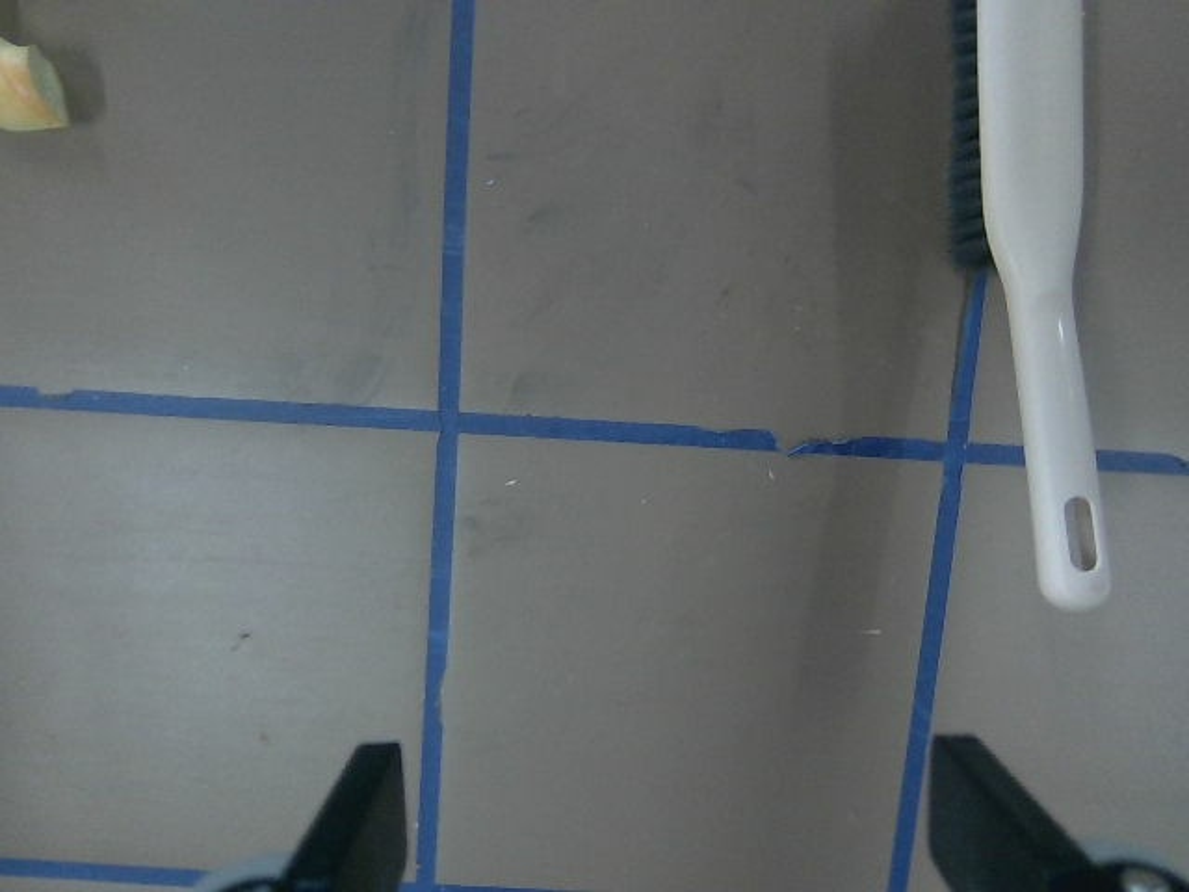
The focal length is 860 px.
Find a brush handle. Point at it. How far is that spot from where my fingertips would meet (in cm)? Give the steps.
Where the fingertips would meet: pixel (663, 763), depth ≈ 16.0 cm
Brush handle: pixel (1059, 441), depth ≈ 32.8 cm
Ahead = object depth - fingertip depth = 32.8 - 16.0 = 16.8 cm
Right of the fingertips ≈ 16.3 cm
Down from the fingertips ≈ -6.0 cm
Straight-line distance = sqrt(ahead^2 + right^2 + down^2) = sqrt(16.8^2 + 16.3^2 + (-6.0)^2) = 24.2 cm
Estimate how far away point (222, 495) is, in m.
0.405
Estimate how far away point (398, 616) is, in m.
0.414
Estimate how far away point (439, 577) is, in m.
0.411
